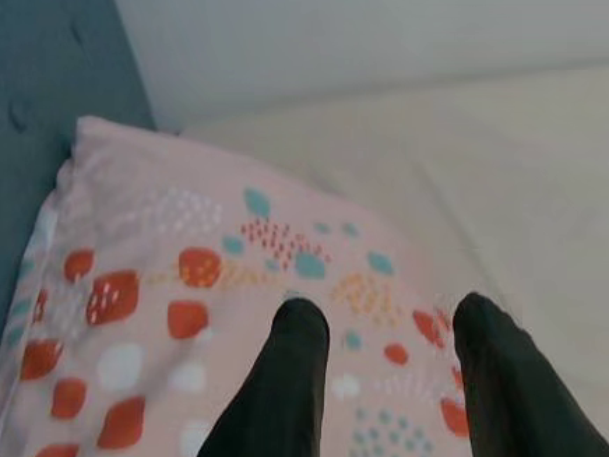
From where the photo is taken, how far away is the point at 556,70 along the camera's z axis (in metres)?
0.921

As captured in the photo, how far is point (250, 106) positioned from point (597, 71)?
0.571 m

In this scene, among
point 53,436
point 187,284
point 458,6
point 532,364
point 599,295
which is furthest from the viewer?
point 458,6

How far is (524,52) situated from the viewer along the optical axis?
3.021ft

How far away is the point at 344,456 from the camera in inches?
11.63

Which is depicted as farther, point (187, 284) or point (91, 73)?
point (91, 73)

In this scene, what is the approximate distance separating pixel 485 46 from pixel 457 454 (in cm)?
75.2

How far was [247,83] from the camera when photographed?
2.943ft

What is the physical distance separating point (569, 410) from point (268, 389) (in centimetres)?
3.9

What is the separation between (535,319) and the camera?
54.6cm

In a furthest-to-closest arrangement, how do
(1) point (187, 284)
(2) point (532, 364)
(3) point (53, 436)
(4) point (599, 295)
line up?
(4) point (599, 295), (1) point (187, 284), (3) point (53, 436), (2) point (532, 364)

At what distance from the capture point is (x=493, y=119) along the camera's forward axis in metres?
0.823

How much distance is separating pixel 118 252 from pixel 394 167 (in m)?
0.465

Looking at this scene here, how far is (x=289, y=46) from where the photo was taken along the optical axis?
2.860ft

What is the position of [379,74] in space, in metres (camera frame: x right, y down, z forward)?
(0.121, -0.248, 0.914)

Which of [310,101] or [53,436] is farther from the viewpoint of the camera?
[310,101]

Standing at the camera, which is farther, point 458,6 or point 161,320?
point 458,6

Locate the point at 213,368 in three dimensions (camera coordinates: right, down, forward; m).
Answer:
(-0.050, 0.076, 0.316)

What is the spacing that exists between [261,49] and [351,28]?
14.0 centimetres

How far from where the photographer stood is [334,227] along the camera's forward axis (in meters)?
0.471

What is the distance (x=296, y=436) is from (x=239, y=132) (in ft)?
2.724

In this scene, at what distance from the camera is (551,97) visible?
2.803 ft

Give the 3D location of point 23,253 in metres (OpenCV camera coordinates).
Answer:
(-0.193, 0.017, 0.407)
